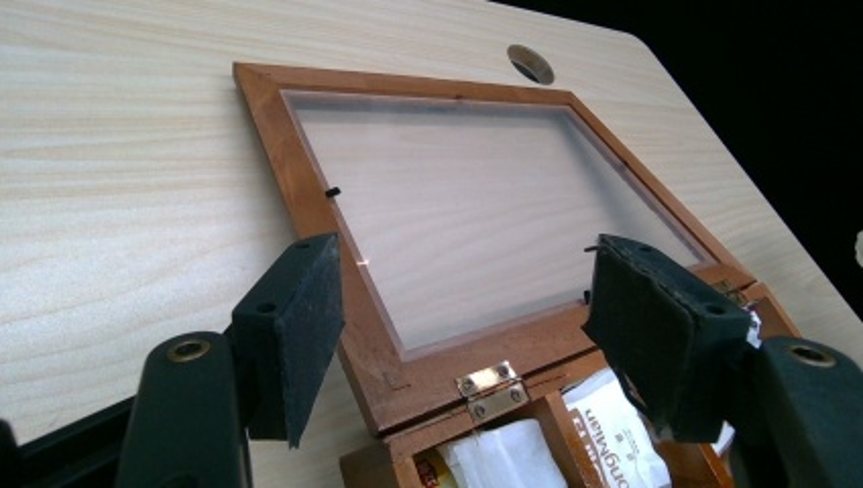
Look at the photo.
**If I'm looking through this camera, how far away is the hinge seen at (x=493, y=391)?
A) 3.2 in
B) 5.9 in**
B

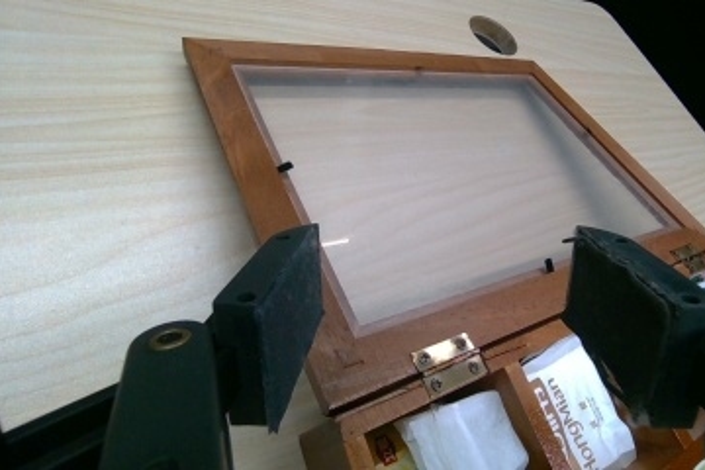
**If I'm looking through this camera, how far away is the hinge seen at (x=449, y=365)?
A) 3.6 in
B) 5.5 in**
B

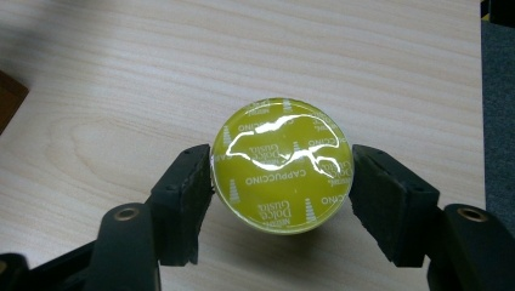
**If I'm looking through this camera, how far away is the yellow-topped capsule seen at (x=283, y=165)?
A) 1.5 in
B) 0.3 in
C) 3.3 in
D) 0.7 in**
C

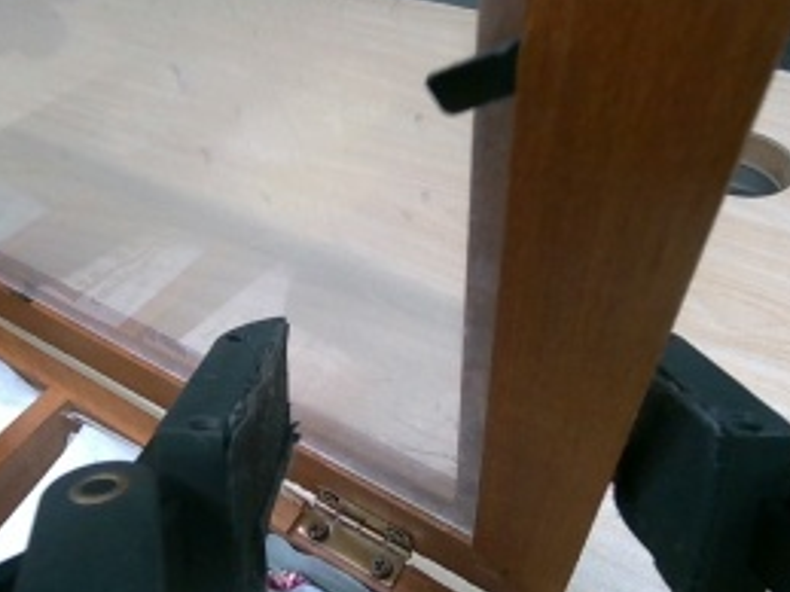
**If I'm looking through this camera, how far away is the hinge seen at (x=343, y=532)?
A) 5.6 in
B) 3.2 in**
A

